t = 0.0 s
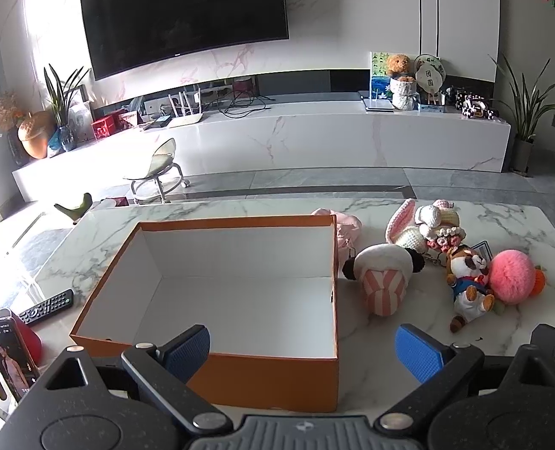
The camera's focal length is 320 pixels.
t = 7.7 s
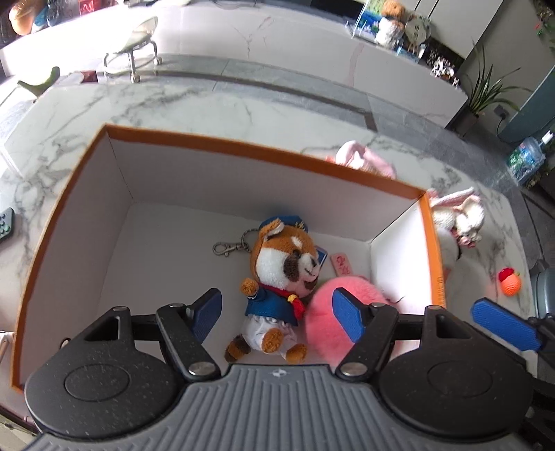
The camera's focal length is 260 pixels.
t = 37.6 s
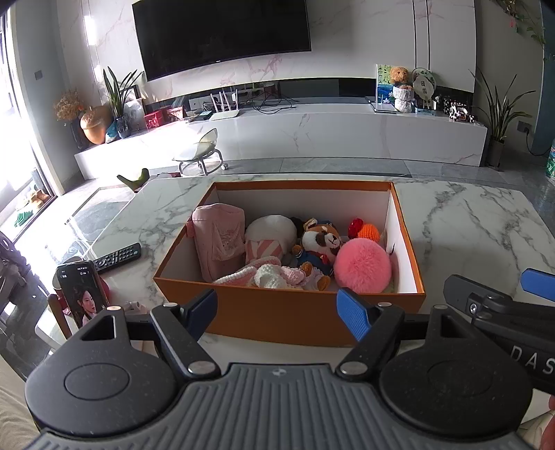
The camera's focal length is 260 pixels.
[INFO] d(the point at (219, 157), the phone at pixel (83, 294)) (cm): 152
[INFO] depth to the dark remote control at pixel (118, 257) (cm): 47
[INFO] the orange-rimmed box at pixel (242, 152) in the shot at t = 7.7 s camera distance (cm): 19
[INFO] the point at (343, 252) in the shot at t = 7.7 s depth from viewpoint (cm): 29
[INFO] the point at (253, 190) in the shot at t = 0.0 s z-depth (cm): 157
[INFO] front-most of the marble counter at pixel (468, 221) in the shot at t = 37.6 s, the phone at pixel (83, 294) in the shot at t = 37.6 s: phone
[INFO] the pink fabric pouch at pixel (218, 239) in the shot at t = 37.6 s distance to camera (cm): 35
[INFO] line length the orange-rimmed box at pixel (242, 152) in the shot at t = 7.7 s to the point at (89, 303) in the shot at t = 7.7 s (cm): 20
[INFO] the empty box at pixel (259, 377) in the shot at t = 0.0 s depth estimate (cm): 27
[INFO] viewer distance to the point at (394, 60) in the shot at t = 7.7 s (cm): 106
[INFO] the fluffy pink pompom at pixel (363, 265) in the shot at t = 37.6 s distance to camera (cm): 32
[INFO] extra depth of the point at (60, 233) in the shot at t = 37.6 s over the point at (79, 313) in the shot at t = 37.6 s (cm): 119
